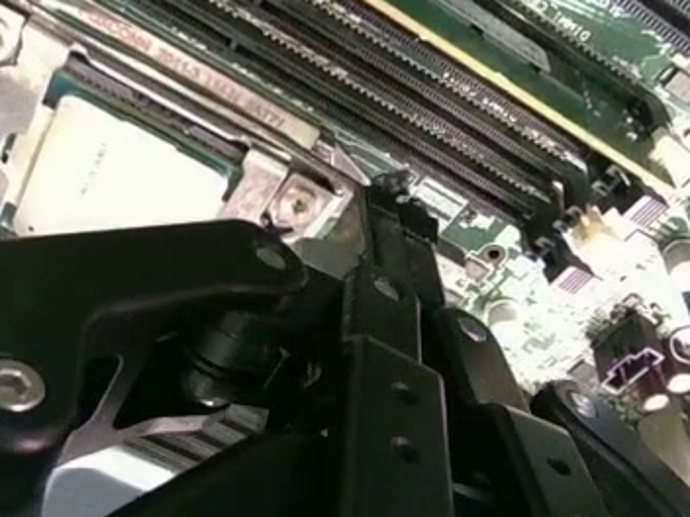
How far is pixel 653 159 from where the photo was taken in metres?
0.133

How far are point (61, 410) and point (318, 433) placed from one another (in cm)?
3.1

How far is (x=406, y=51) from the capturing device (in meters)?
0.147

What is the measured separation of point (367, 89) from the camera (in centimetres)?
15.4

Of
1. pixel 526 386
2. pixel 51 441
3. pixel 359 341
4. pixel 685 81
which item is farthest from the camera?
pixel 526 386

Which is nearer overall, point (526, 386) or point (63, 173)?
point (63, 173)

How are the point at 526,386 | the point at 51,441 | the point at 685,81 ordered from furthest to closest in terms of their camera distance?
the point at 526,386, the point at 685,81, the point at 51,441

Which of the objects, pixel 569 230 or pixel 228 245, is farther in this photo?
pixel 569 230

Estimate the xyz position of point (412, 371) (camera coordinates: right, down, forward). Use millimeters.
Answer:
(9, 15, 100)

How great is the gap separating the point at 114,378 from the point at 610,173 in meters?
0.098

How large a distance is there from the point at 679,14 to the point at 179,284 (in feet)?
0.315

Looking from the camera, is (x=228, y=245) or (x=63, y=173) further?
(x=63, y=173)

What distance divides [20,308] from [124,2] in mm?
88

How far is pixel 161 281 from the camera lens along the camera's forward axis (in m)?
0.096

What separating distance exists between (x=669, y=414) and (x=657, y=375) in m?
0.020

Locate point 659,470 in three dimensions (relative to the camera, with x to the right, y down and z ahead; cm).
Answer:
(4.5, 3.0, 11.1)

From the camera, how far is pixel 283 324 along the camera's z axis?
0.110 m

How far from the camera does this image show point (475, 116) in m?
0.153

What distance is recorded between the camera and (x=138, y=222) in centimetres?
17.0

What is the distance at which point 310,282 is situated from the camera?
0.120m

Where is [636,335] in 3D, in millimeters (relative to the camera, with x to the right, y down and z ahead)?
(67, 18, 180)

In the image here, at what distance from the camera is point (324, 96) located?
0.155m

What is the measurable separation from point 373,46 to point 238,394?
73mm
